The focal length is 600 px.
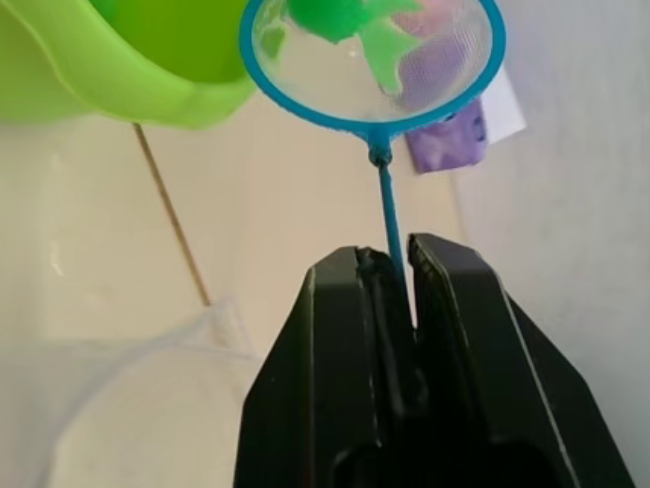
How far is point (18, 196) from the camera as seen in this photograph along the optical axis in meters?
0.19

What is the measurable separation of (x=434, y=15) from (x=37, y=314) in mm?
150

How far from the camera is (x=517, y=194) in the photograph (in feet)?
1.86

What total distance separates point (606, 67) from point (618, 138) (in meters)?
0.07

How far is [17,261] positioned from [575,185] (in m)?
0.51

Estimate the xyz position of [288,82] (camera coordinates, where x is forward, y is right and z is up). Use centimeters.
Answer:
(15.1, -0.9, 4.1)

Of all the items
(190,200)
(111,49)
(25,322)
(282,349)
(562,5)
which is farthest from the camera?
(562,5)

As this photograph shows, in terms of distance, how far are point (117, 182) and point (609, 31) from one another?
1.504ft

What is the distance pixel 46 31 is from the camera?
123 millimetres

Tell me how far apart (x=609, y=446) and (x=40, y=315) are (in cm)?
17.8

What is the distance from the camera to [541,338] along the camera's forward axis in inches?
2.58

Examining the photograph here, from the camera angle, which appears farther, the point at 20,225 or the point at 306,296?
the point at 20,225

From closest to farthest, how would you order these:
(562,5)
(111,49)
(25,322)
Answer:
1. (111,49)
2. (25,322)
3. (562,5)

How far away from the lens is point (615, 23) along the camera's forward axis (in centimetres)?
50.3

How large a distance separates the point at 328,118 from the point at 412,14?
41 mm

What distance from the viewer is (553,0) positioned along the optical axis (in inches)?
20.39

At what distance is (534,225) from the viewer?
0.58m

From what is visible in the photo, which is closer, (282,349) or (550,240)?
(282,349)

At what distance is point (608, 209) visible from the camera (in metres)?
0.57

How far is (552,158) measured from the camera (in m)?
0.57

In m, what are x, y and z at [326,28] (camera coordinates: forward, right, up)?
(0.160, 0.000, 0.058)

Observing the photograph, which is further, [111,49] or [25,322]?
[25,322]

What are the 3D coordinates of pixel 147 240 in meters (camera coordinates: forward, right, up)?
(0.238, -0.070, 0.002)
